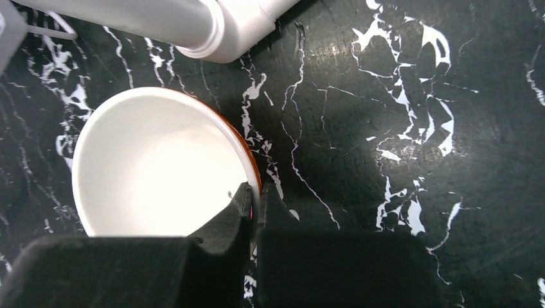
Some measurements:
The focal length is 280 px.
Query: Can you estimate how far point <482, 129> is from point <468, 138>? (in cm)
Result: ~0.8 cm
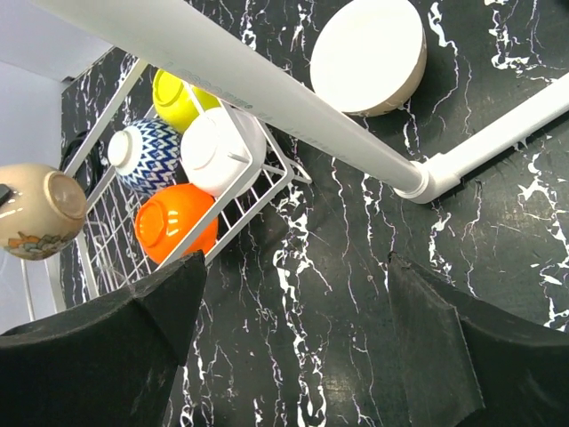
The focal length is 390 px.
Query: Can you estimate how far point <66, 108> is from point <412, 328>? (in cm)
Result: ~98.5 cm
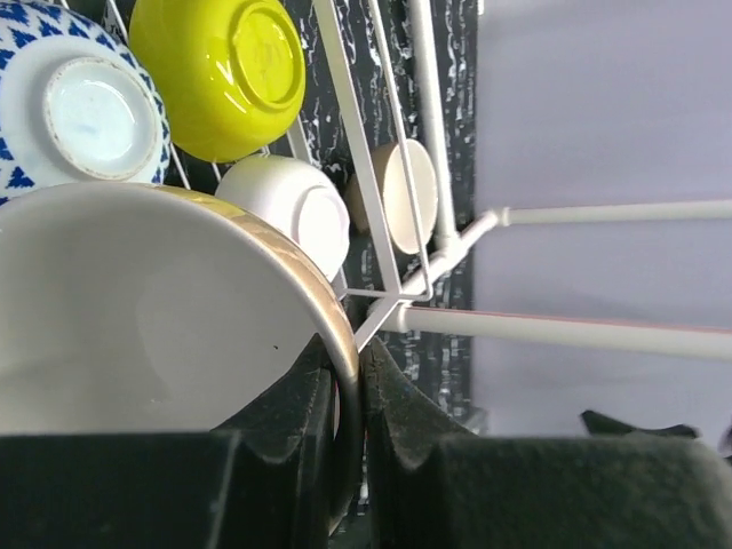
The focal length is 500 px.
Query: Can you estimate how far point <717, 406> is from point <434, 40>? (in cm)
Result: ~64.9 cm
